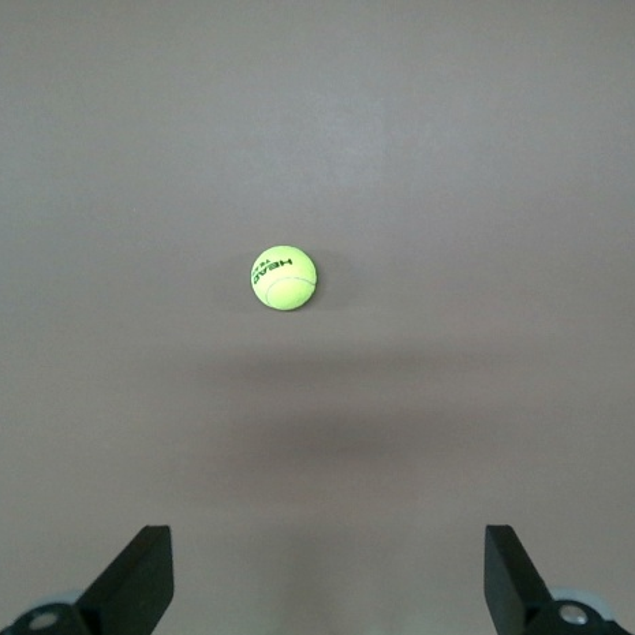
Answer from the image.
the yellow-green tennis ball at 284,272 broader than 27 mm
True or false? True
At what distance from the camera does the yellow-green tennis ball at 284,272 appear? 0.523 m
